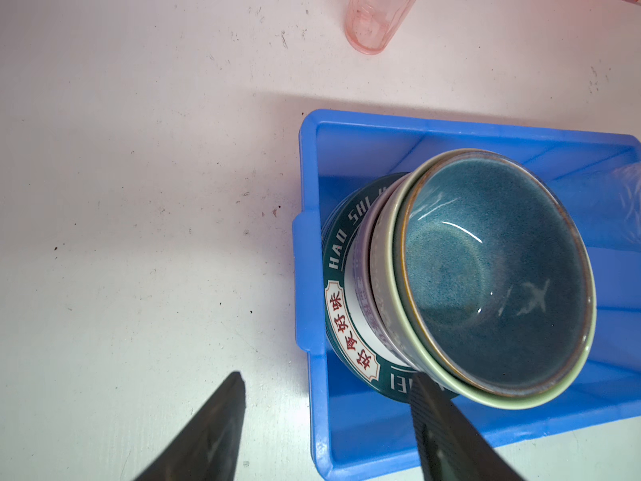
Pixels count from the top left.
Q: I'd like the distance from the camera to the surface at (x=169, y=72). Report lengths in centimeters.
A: 28.8
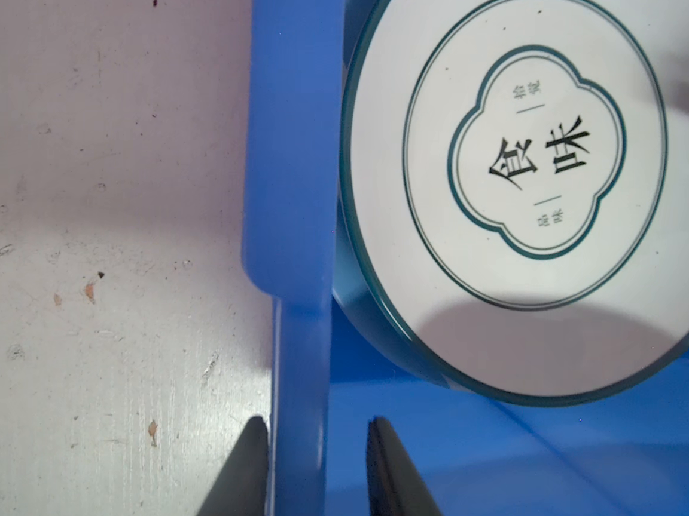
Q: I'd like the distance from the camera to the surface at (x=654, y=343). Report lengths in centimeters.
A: 19.4
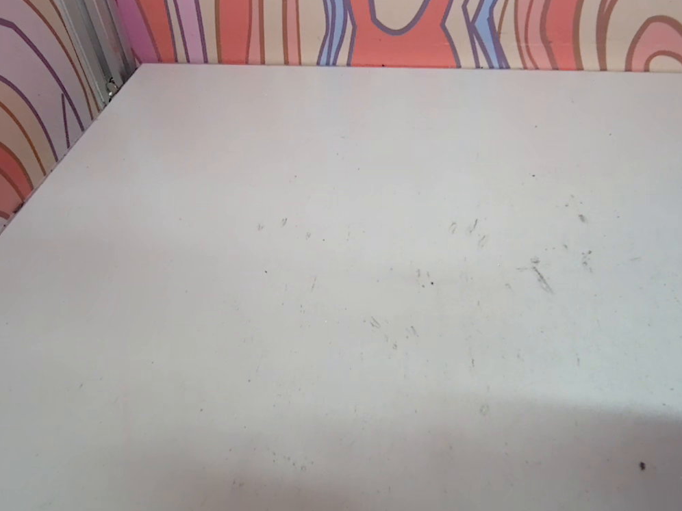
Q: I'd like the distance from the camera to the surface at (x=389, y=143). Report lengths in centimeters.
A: 31.9
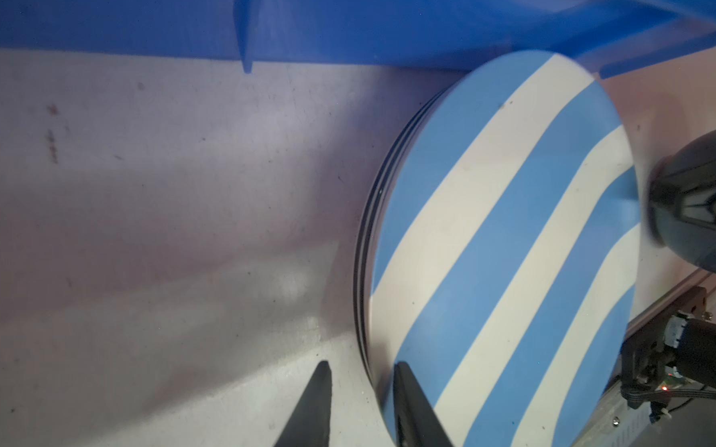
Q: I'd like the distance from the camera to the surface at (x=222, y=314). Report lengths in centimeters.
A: 11.4
